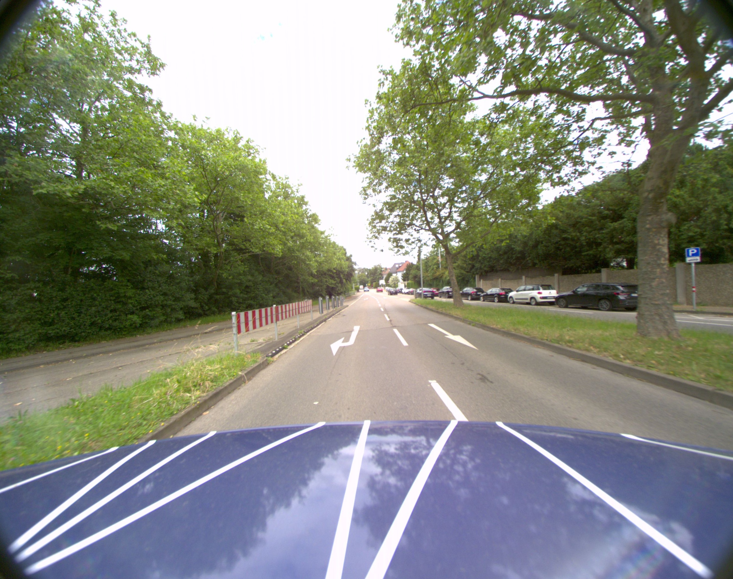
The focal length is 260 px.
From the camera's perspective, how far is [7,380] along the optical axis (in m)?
6.87

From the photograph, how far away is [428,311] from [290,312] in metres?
10.7

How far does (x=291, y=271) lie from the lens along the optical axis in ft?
117

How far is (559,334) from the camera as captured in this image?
23.6 ft

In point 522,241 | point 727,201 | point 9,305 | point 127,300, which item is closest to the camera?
point 9,305

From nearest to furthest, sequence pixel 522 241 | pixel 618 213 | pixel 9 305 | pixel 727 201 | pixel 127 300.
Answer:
1. pixel 9 305
2. pixel 127 300
3. pixel 727 201
4. pixel 618 213
5. pixel 522 241

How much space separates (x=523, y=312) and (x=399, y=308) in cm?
1197

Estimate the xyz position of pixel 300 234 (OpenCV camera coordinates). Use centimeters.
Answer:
(-639, -544, 2439)

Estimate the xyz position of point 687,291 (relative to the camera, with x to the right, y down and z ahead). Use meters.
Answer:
(16.97, -0.07, 13.67)

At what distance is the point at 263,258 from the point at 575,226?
28.3 metres

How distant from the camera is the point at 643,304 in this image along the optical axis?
5.55m

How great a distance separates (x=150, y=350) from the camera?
1000 centimetres

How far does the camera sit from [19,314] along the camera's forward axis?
8.64 metres

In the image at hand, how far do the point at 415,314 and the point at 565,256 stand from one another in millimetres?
14201

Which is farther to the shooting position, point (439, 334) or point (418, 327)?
point (418, 327)

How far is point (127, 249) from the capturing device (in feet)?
39.5

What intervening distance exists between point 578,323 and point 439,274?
37944mm

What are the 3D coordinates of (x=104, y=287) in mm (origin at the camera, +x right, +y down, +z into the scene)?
(-10656, -176, 10400)

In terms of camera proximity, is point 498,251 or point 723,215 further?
point 498,251

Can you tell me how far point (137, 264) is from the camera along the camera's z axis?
11447 millimetres

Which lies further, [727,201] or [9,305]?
[727,201]

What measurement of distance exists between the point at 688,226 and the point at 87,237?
27.4m

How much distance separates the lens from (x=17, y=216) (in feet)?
29.5
